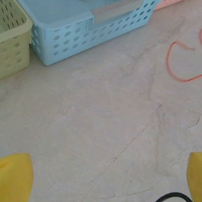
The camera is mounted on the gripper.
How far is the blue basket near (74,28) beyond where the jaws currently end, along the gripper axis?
~215 mm.

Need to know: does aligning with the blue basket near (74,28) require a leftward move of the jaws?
Yes.

